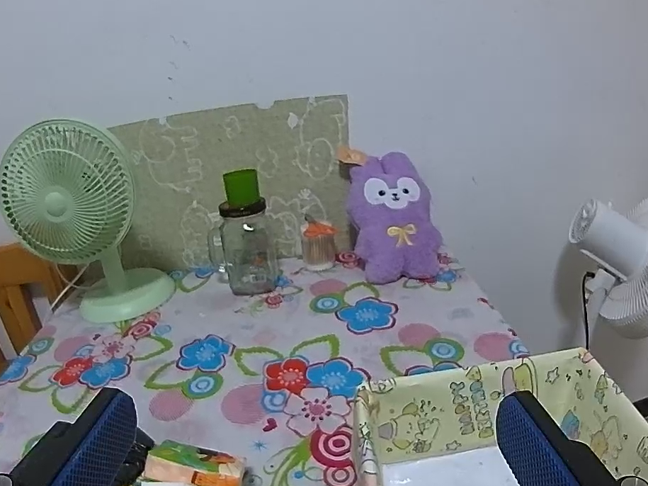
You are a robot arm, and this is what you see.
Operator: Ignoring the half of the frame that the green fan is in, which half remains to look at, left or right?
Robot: right
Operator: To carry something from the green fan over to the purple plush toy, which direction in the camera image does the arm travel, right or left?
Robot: right
